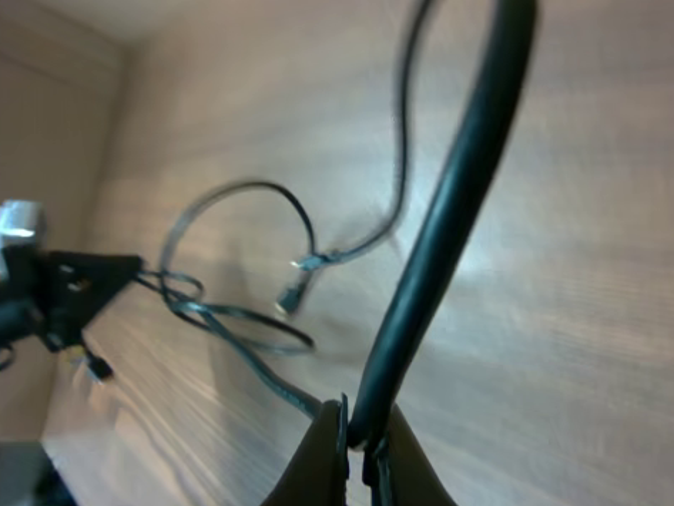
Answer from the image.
Now determine: the point at [602, 398] or the point at [268, 489], which is farther from the camera?
the point at [268, 489]
Estimate how far the point at [587, 483] lies from the point at [268, 489] in the physical scene. Round it. Spell it out.
twenty-eight centimetres
Say whether the point at [54, 124] is located less than 60 centimetres from the camera that shot this. Write 1 for yes and 0 for no.
0
Is the point at [517, 181] more distant from the camera than 68 centimetres? Write 1 for yes and 0 for no.
0
What's the depth to the point at [587, 483]? Round it. Spell it out.
twenty-three centimetres
In this picture, how far from the camera is the point at [597, 32]? Round it. Spell it out.
twenty-seven centimetres
What's the z-distance of the point at [292, 308] from the camera? Round it. Spell it out.
forty-three centimetres
Length of the straight line joining the point at [597, 32] and the point at [602, 398]? Round it. Spell it out.
twenty-one centimetres
